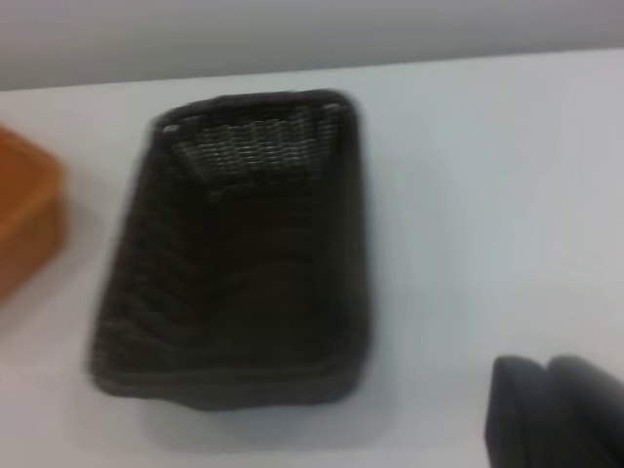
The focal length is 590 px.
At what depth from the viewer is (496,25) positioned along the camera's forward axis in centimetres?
67.6

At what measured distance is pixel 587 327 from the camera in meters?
0.448

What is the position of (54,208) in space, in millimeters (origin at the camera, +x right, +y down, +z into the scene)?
(-221, -27, 522)

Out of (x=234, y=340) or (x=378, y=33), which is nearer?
(x=234, y=340)

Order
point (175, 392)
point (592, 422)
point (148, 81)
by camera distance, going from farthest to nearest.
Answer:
1. point (148, 81)
2. point (175, 392)
3. point (592, 422)

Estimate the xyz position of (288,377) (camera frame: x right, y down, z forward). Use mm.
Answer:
(-11, 85, 362)

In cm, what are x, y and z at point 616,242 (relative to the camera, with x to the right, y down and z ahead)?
(25.3, 0.3, 48.8)

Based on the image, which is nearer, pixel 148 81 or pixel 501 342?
pixel 501 342

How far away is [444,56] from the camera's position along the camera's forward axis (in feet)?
2.330

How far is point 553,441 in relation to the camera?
0.302ft

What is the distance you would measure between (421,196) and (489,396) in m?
0.196

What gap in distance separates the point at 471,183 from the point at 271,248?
0.194 m

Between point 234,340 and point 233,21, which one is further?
point 233,21

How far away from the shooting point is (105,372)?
0.390 m

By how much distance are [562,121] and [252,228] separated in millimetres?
315

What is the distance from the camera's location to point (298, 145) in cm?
54.6

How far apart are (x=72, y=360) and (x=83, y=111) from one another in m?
0.330

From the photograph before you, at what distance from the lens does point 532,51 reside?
0.698 metres

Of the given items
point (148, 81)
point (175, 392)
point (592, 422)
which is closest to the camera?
point (592, 422)

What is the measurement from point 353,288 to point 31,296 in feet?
1.071

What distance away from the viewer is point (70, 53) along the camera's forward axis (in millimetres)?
736

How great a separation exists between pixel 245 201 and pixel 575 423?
1.617 feet

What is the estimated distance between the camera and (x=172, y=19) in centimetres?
69.0
